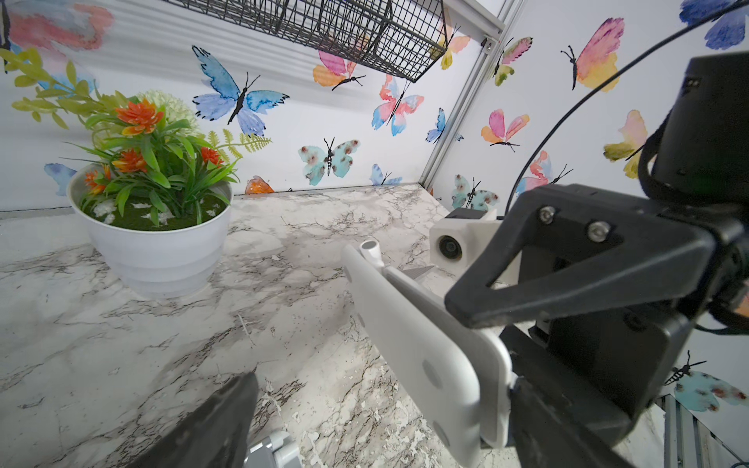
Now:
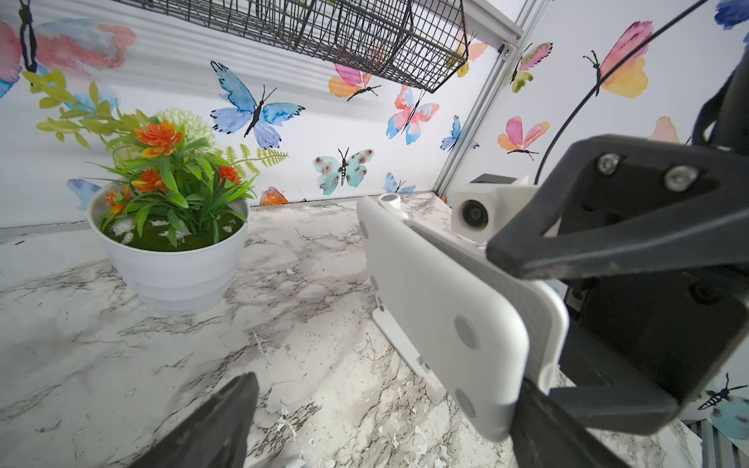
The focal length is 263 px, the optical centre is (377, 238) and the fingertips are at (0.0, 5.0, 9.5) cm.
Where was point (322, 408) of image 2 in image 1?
[307, 385]
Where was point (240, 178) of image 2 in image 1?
[222, 161]
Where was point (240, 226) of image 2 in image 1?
[223, 209]
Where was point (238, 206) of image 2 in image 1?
[221, 190]
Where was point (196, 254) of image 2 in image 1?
[179, 235]
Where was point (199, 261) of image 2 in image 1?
[182, 243]
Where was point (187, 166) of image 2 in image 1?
[169, 146]
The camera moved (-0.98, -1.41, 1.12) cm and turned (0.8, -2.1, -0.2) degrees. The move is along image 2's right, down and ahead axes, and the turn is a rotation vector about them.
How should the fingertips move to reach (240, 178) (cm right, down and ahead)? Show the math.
In image 1: (222, 161)
Lens distortion: small, but non-square pixels can throw off triangulation
Estimated depth: about 27.2 cm
Right of the camera: about -14.3 cm
Down from the camera: about -5.8 cm
From the fingertips = (right, down, depth) - fingertips = (-14.3, -5.8, 27.2) - (0.0, 5.0, 9.5) = (-14.3, -10.8, 17.7) cm
If I closed now, would that point be between the fingertips? no
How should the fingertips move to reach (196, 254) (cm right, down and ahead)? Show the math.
In image 1: (179, 235)
Lens distortion: small
Corrected for the turn = (179, 235) rotated by (-0.8, 2.1, 0.2) degrees = (194, 238)
Parallax in y = 238 - 254 = -16 px
Pixels from centre = 238 - 238 = 0 px
Depth = (focal length * move down - pixels from centre * move ahead) / parallax = (263 * (-1.41) - 0 * 1.12) / (-16) = (-370.83 - 0) / (-16) = -370.83 / (-16) = 23.2 cm
Right of the camera = (x - centre x) * depth / focal length = (196 - 377) * 23.2 / 263 = -16.0 cm
Down from the camera = (y - centre y) * depth / focal length = (254 - 238) * 23.2 / 263 = 1.4 cm
From the fingertips = (right, down, depth) - fingertips = (-16.0, 1.4, 23.2) - (0.0, 5.0, 9.5) = (-16.0, -3.6, 13.7) cm
If I closed now, would that point be between the fingertips? no
